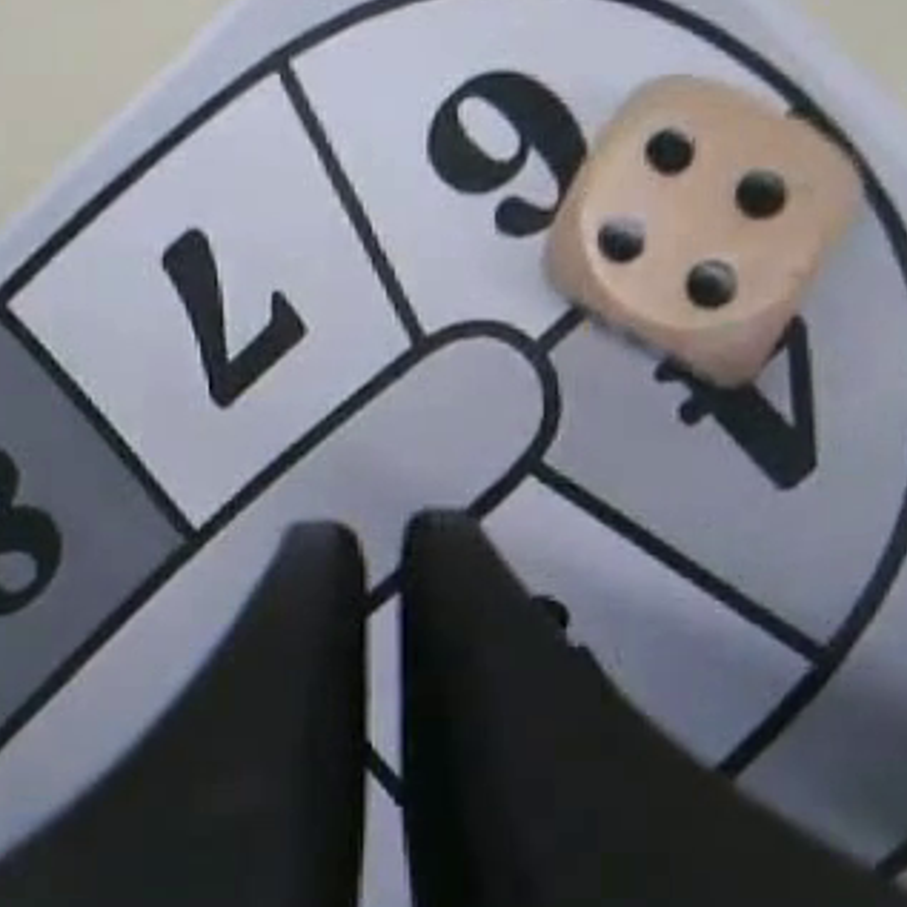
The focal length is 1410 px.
How broad is the die at 705,213 (mm)? No need to be exact.

28 mm

How much is the distance from the die at 705,213 to the game board at 273,313 (mm)? No need to be exact.

66 mm

What's the depth of the game board in this frame (mm)? No need to be exact.

202 mm

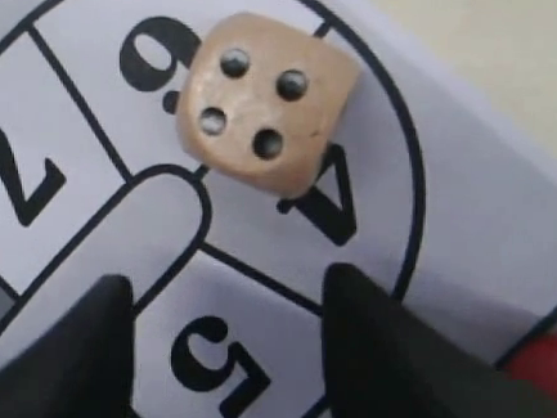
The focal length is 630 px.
What's the depth of the die in this frame (mm)? No need to be exact.

116 mm

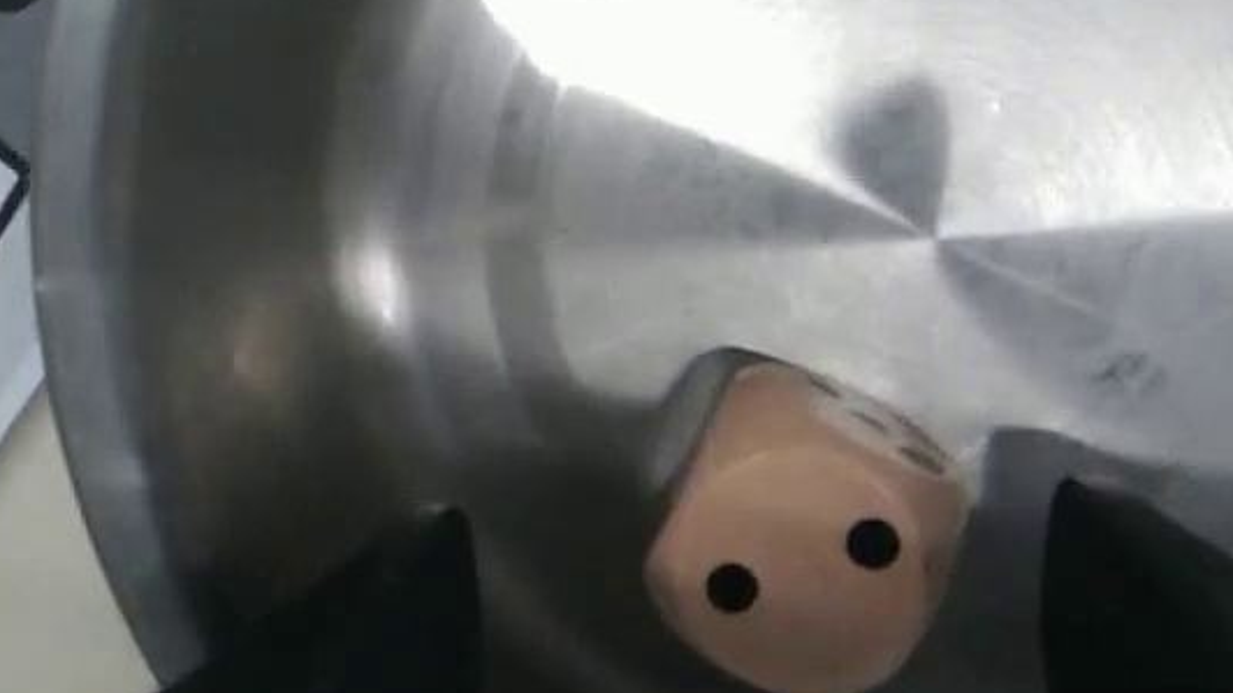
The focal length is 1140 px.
What's the depth of the die in this frame (mm)? No need to be exact.

119 mm

